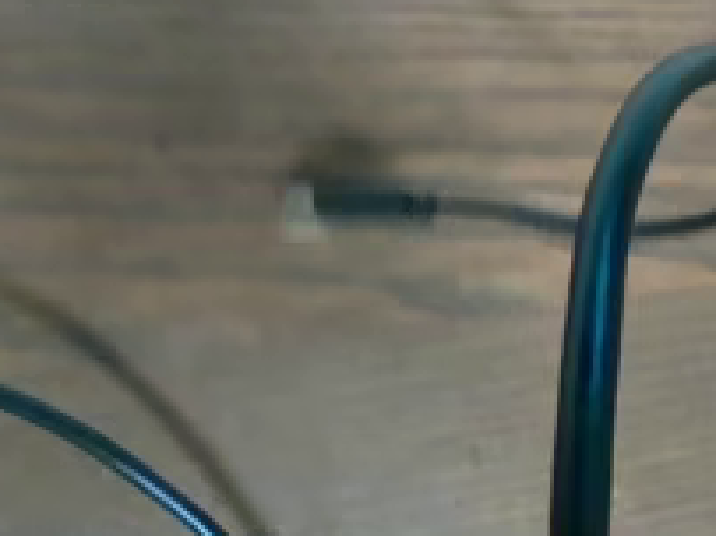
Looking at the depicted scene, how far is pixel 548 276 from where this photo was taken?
0.313 meters

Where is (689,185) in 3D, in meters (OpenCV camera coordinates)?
(0.099, -0.025, 0.330)

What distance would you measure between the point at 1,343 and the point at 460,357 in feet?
0.360

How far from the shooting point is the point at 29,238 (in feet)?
0.958

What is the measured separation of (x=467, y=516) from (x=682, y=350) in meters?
0.078

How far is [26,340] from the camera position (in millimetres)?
286

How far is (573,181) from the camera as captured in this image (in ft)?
1.057

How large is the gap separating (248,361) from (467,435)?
2.30 inches

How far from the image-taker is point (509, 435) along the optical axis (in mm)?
300

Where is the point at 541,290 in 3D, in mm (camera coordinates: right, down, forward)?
(51, 6, 312)

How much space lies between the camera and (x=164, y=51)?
310 mm

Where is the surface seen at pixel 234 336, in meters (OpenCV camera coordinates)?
(-0.029, 0.017, 0.294)

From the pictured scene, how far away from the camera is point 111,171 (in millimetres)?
300

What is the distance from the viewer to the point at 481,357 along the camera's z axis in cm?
30.4

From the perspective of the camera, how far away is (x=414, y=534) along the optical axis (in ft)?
0.948
